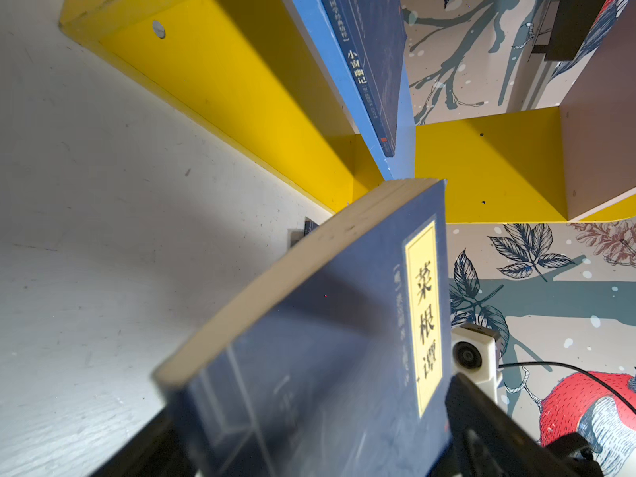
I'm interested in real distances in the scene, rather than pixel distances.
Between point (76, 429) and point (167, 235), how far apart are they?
4.66 inches

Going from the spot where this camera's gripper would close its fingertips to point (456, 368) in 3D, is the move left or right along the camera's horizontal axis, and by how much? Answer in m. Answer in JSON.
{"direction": "right", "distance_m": 0.111}

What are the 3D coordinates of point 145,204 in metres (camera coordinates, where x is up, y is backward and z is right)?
(0.023, -0.196, -0.123)

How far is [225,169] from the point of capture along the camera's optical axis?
0.265m

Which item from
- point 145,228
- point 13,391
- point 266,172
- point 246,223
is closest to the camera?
point 13,391

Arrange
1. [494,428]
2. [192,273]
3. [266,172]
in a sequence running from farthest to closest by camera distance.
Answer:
[266,172], [192,273], [494,428]

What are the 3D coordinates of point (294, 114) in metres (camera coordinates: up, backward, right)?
(0.158, -0.362, -0.031)

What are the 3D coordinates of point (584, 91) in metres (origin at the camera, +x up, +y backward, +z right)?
(0.205, -0.379, 0.399)

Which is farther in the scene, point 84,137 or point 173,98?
point 173,98

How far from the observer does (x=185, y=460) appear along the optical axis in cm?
7.7

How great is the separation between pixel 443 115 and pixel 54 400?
92.7cm

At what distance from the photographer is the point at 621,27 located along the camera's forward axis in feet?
0.984

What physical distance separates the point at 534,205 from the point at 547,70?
1.035 feet

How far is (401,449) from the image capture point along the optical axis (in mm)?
126

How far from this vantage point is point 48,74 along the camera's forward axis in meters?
0.148

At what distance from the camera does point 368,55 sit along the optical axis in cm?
16.5

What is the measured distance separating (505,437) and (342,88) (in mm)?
177

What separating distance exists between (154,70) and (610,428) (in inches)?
39.16

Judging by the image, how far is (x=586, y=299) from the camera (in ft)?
2.065

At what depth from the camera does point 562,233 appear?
67.6 centimetres

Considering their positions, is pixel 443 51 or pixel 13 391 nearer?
pixel 13 391

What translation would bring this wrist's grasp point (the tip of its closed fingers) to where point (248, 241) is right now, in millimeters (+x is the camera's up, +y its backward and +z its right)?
(46, -202, -79)

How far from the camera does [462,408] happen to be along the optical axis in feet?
0.274

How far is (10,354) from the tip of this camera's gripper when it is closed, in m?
0.159

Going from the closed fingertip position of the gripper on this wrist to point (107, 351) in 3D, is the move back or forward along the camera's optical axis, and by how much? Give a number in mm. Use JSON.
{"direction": "forward", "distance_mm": 81}

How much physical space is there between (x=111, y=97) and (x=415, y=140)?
20.84 inches

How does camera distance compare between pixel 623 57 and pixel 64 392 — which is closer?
pixel 64 392
